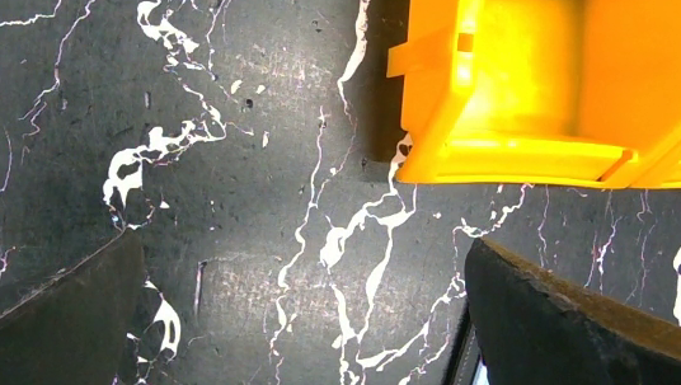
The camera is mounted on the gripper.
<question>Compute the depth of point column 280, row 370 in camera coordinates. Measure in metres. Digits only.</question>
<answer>0.276</answer>
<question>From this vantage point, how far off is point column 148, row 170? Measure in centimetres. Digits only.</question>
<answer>24.9</answer>
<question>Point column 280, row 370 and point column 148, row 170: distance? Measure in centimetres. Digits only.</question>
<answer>11.8</answer>
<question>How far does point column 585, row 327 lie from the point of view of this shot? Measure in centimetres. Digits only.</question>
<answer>8.8</answer>
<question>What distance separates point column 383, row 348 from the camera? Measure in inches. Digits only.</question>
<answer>11.4</answer>
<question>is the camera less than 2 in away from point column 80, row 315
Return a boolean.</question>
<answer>false</answer>
